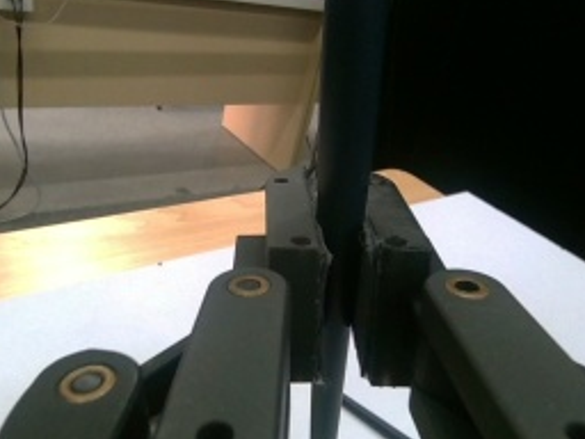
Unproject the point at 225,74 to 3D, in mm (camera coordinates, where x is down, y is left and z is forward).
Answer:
(-497, 231, 1677)

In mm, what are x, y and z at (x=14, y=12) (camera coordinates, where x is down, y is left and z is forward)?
(-522, 700, 1206)

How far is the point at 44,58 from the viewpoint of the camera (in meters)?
1.313

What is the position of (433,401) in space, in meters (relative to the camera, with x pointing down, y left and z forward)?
(0.028, -0.022, 0.078)

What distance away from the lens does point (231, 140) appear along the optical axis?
228.2 cm

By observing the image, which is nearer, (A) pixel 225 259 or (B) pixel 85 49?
(A) pixel 225 259

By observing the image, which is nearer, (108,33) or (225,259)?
(225,259)

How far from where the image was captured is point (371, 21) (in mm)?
71

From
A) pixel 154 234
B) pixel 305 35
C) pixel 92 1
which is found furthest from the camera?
pixel 305 35

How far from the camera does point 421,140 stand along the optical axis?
1.402m

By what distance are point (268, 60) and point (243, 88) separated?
13.1 cm

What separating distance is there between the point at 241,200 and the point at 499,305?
1.475 feet

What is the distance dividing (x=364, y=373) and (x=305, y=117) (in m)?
1.881

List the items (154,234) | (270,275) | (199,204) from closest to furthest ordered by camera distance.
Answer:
(270,275)
(154,234)
(199,204)

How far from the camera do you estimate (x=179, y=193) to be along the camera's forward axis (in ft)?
5.861

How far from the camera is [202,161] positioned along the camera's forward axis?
2033 millimetres

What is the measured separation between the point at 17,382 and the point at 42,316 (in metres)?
0.049

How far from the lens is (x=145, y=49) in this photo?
57.70 inches

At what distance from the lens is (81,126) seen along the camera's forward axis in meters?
2.077

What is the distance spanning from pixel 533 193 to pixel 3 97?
4.464 feet

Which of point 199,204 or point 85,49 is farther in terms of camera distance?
point 85,49

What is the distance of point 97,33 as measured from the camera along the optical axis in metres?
1.358

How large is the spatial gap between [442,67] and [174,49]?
0.801 metres
